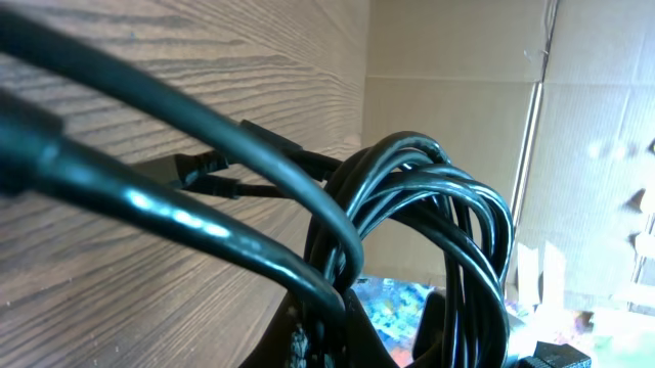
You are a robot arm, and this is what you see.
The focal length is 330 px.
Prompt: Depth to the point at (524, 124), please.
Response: 83.7 centimeters

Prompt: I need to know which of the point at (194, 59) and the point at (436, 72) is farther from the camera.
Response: The point at (436, 72)

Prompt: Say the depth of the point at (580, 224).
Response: 86.1 centimeters

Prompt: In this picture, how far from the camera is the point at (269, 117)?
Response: 34.5 centimeters

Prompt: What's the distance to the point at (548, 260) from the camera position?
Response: 90.2 centimeters

